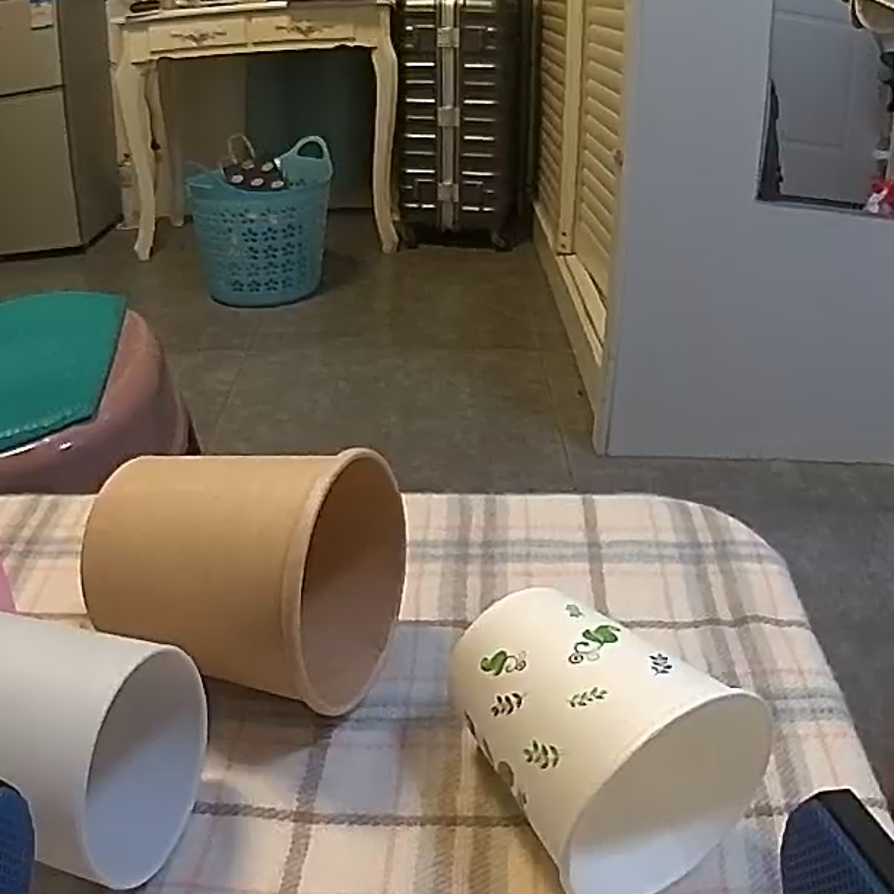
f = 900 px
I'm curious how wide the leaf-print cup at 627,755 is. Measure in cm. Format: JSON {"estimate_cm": 6.0}
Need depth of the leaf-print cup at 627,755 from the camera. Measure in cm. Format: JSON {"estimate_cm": 20.2}
